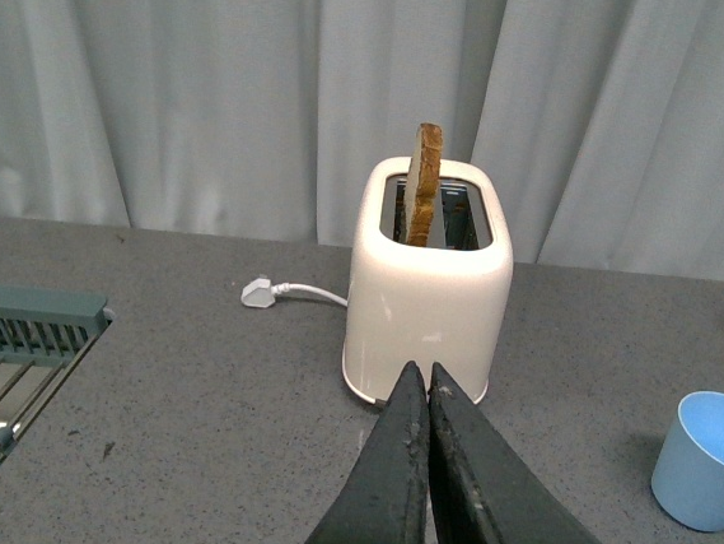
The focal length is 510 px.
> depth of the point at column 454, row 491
around 7.3 cm
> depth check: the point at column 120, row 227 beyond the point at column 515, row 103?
yes
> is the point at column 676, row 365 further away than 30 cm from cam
yes
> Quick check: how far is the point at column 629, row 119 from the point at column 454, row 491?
around 61.3 cm
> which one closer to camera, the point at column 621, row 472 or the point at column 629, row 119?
the point at column 621, row 472
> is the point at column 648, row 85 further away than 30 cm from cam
yes
